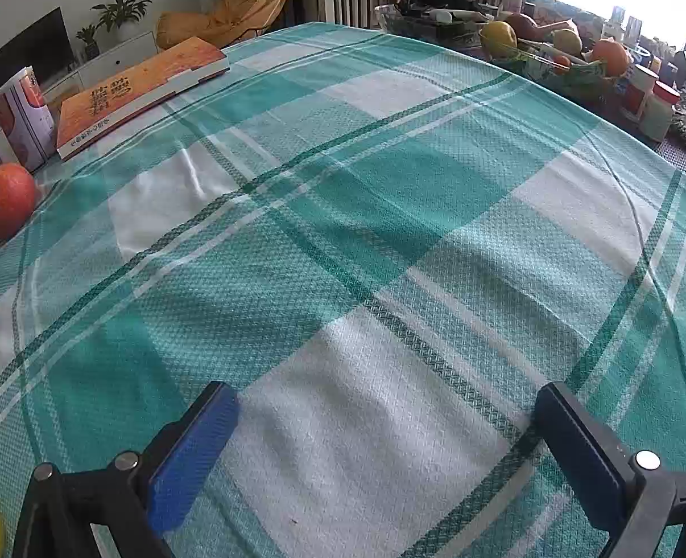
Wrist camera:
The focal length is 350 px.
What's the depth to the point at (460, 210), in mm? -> Close to 158 millimeters.
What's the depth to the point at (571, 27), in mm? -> Close to 417 millimeters.
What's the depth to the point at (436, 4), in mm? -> Close to 504 millimeters.
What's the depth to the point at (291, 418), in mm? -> Close to 109 millimeters.
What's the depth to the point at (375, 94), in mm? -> Close to 241 millimeters.
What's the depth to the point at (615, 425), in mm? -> Close to 89 millimeters.
